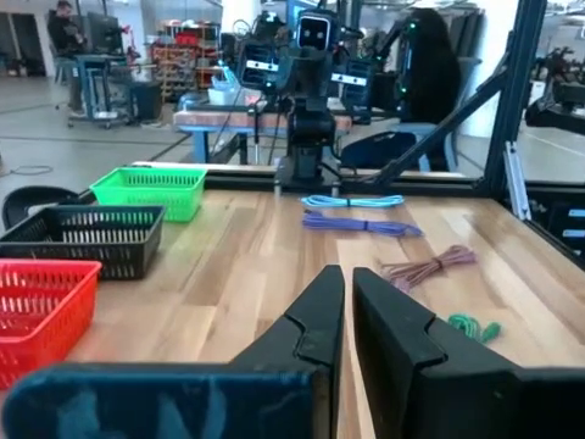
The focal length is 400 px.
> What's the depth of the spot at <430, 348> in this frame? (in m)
0.062
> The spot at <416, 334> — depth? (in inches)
2.6
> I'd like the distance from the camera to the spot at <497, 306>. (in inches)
16.2
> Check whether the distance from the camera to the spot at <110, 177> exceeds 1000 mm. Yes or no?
no
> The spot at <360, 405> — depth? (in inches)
11.6
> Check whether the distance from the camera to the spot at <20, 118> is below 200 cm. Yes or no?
no
